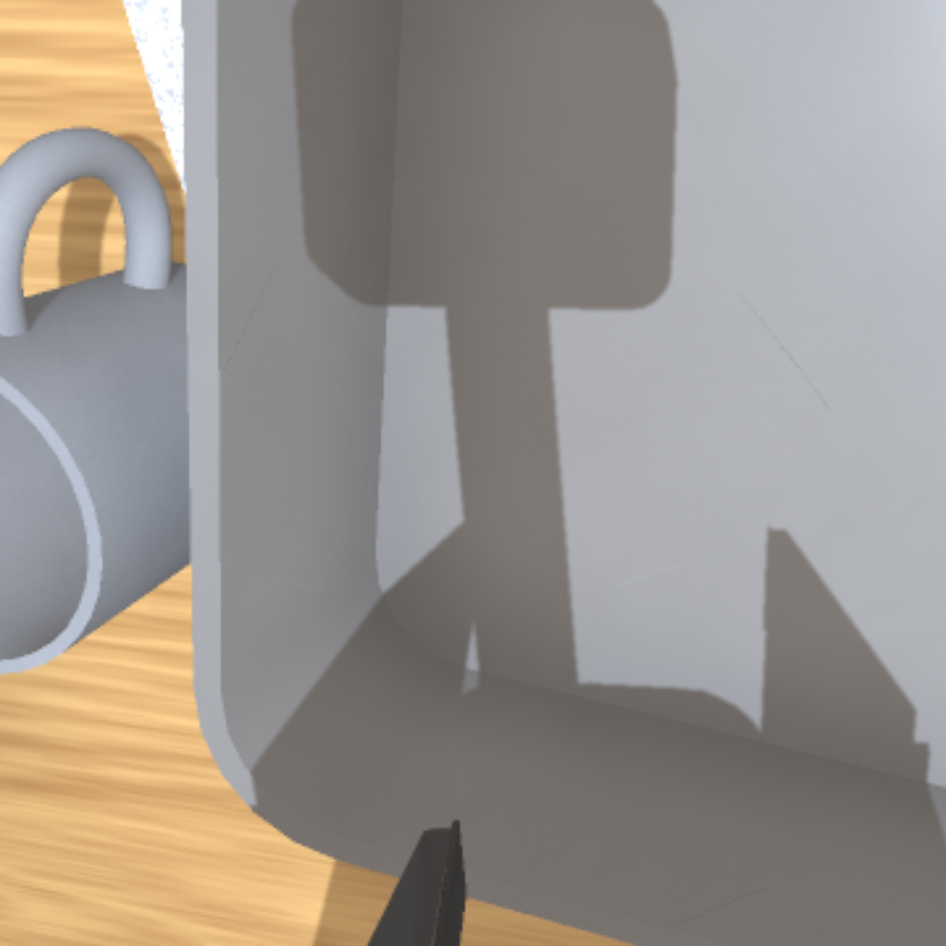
### how far do my fingers have to go to hit pixel (555, 6), each way
[inches]
Travel 0.8 in left, 2.3 in up and 7.0 in forward.

### To center pixel (361, 106) on the gripper's axis, what sideways and vertical motion is required (inches)?
Go 2.4 in left and 1.6 in up.

### Compute the distance from the fingertips to the bin seen at (831, 448). [inches]
I estimate 6.1 in.

